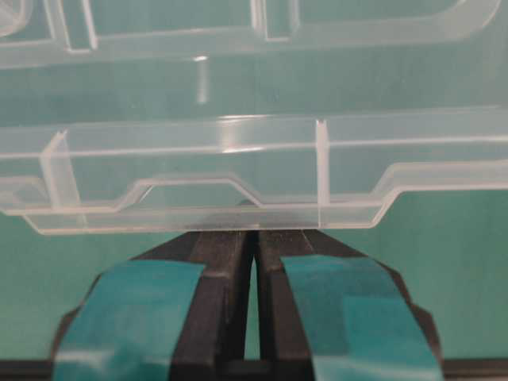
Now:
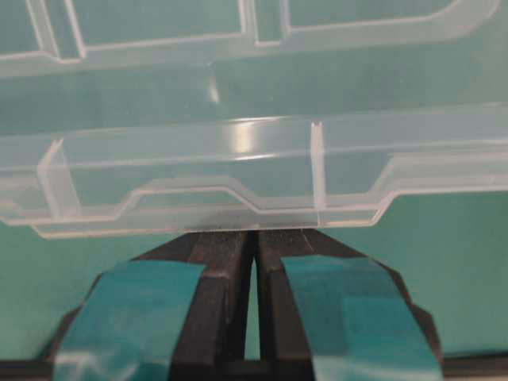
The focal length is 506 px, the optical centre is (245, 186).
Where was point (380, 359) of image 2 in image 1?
on the gripper
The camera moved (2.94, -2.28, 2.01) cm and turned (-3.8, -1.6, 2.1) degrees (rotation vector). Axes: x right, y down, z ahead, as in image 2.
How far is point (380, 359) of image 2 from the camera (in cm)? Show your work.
Match in image 1: it moves with the camera, so can't triangulate
Depth ≈ 6.4 cm
